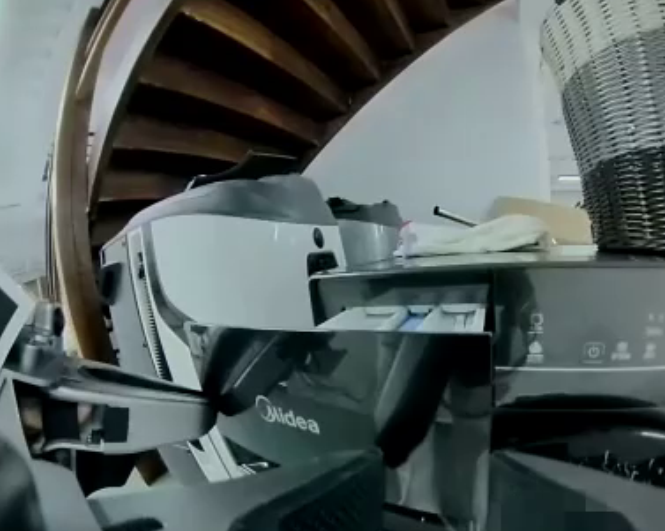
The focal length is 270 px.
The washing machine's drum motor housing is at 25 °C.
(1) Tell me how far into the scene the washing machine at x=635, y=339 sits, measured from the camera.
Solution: around 11.4 cm
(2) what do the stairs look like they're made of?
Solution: They look like they're made of wood.
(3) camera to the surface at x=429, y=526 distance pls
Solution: around 8.1 cm
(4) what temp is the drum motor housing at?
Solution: 25 °C
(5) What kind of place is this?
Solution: It looks like an indoor laundry spot next to a staircase.
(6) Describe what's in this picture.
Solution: A dark Midea washing machine with its detergent drawer pulled open, a woven basket and a white cloth on top, a white and grey machine beside it, and a curved wooden staircase behind.
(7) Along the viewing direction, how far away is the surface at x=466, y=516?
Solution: around 7.2 cm
